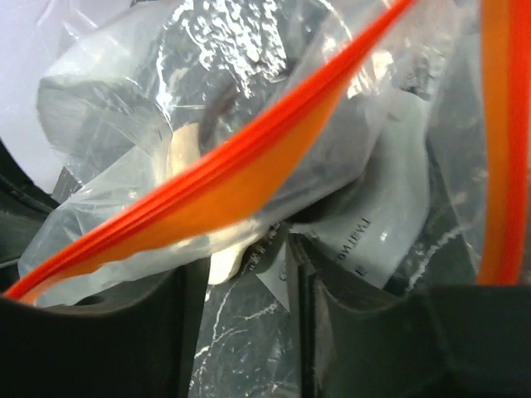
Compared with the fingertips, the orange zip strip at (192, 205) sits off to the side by 1.3 centimetres left.
